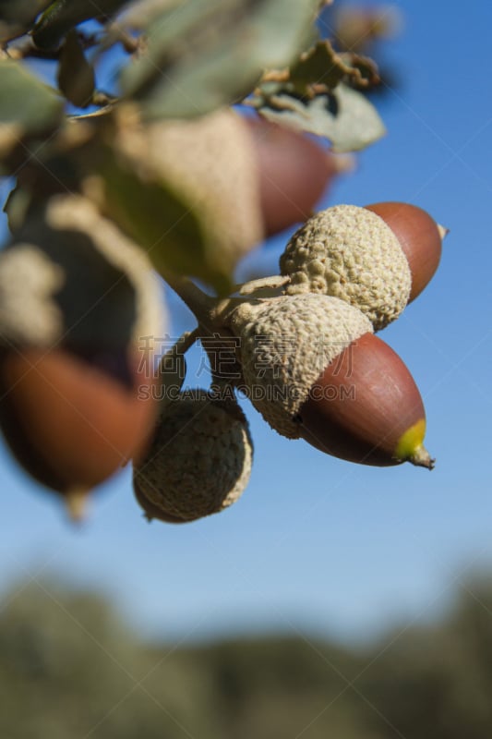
Between the spot at (309, 109) and the acorn located at (330, 380), the distance is four centimetres.
The acorn located at (330, 380) appears at a camera distance of fifteen centimetres.
Taking depth into account, the sunlit leaf located at (328, 116) and the textured acorn cap located at (292, 350) are four centimetres apart.
distance from the spot at (109, 288) to the cluster of acorn located at (306, 360) is roughly five centimetres
Measured in 3D, the distance from the spot at (365, 385) to the spot at (132, 207) is six centimetres.
The range from the camera to the spot at (132, 207) is ten centimetres.
The camera is separated from the sunlit leaf located at (328, 116) by seventeen centimetres.
